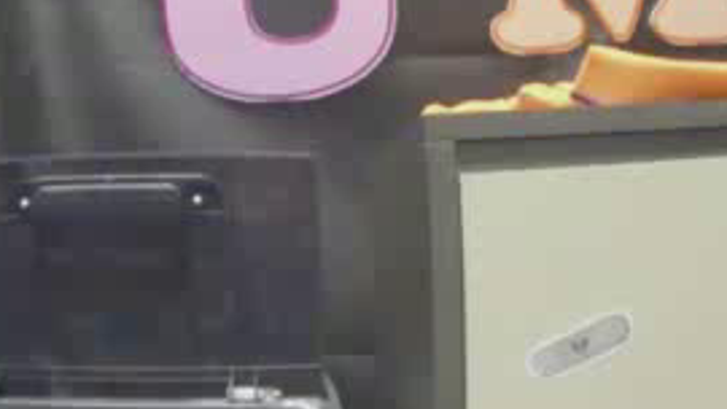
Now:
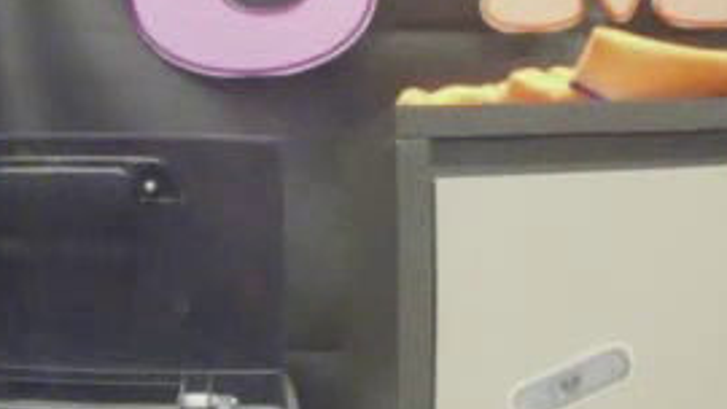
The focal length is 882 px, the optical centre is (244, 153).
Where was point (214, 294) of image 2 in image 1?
[256, 298]
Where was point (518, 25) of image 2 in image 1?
[526, 47]
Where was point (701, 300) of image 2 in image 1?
[689, 275]
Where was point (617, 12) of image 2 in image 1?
[617, 32]
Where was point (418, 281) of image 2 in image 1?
[448, 273]
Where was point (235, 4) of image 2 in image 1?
[264, 33]
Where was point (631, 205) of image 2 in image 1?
[625, 195]
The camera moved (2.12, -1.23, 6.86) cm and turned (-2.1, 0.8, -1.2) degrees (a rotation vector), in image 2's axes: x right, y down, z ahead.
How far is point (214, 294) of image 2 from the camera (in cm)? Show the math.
In image 1: (256, 298)
Lens distortion: too large to triangulate
Depth by eye ≈ 65.9 cm
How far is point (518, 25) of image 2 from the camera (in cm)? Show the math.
In image 1: (526, 47)
Lens distortion: too large to triangulate
Depth by eye ≈ 83.8 cm
